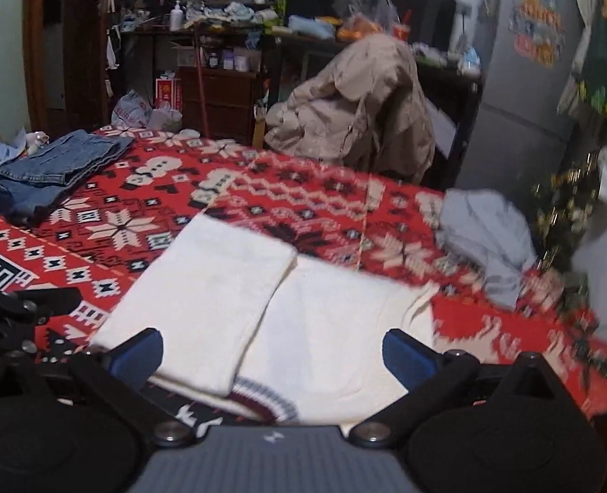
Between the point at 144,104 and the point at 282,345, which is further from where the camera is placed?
the point at 144,104

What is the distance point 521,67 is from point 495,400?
1.63 m

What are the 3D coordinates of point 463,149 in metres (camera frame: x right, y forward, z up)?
(0.755, 1.442, 0.450)

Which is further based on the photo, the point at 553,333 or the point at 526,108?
the point at 526,108

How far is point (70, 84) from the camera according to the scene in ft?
7.30

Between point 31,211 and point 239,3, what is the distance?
185.9 cm

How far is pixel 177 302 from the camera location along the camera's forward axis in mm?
305

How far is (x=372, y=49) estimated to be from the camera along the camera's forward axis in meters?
0.96

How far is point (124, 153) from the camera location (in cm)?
59.9

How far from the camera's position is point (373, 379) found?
27.4 centimetres

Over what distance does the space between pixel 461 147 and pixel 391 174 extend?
50.8cm

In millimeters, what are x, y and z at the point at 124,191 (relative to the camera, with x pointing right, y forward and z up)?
(-281, 487, 89)

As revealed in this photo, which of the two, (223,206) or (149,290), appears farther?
(223,206)

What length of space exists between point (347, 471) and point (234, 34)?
201.3cm

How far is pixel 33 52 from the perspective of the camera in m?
1.19

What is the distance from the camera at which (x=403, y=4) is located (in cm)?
148.6

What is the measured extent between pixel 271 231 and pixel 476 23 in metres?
1.90

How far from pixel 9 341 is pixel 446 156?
173.4cm

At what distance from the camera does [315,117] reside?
108.2 centimetres

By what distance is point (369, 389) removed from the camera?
0.27m

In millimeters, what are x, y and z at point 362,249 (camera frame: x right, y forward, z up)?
(80, 459, -4)

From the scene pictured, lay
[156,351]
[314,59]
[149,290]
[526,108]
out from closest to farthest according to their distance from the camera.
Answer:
[156,351] → [149,290] → [526,108] → [314,59]

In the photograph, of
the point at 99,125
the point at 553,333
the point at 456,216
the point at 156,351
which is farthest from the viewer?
the point at 99,125
